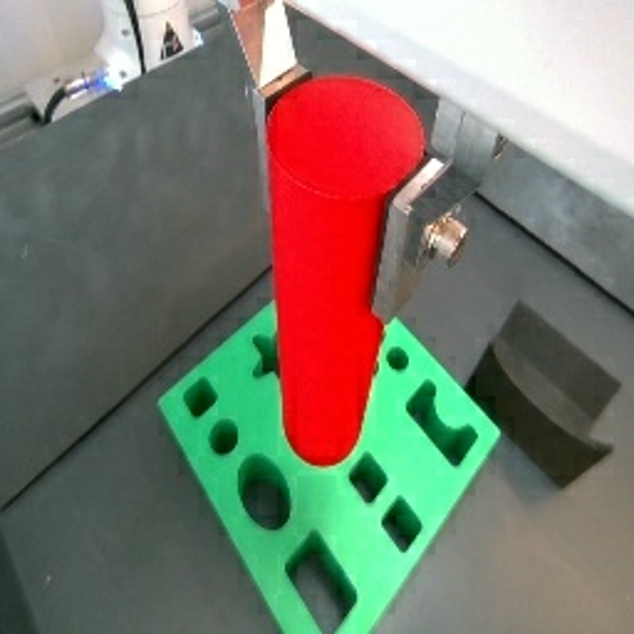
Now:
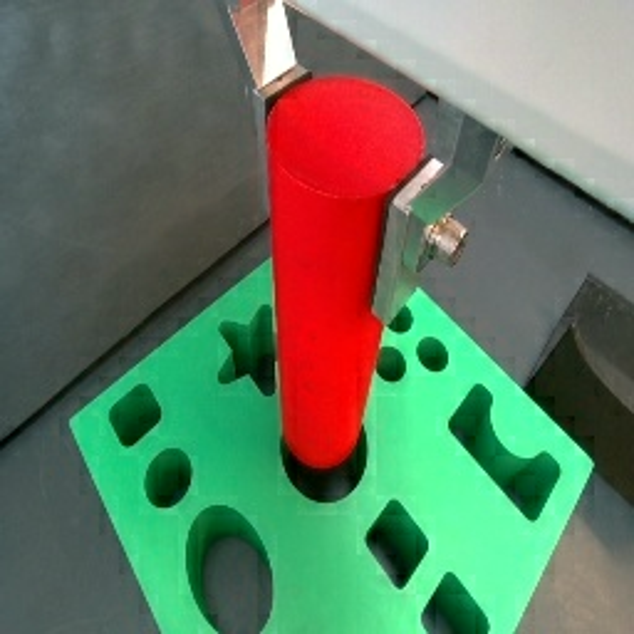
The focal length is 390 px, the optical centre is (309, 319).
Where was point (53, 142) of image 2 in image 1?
[138, 211]
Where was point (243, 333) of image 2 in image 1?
[269, 342]
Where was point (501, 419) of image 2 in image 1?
[441, 404]
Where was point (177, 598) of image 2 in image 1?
[233, 506]
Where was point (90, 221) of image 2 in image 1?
[160, 263]
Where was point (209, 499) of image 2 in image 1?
[250, 450]
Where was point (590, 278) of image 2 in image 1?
[519, 303]
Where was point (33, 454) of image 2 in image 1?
[125, 424]
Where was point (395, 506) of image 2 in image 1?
[367, 456]
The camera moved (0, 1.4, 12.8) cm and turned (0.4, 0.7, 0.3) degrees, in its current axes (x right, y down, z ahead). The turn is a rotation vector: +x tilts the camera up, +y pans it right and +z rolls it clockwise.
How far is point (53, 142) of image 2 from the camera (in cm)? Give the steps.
In image 1: (138, 211)
Lens distortion: small, but non-square pixels can throw off triangulation
Depth ≈ 27.8 cm
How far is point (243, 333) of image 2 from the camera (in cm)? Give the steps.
In image 1: (269, 342)
Lens distortion: small
Corrected for the turn = (269, 342) rotated by (-0.4, -0.7, -0.3) degrees = (264, 345)
Parallax in x = 264 − 243 = 21 px
Pixels from centre = 264 − 309 = -45 px
Depth = (focal length × move right − pixels from centre × move ahead) / parallax = (390 × 0 − (-45) × 12.8) / 21 = (0 − (-576)) / 21 = 576 / 21 = 27.4 cm
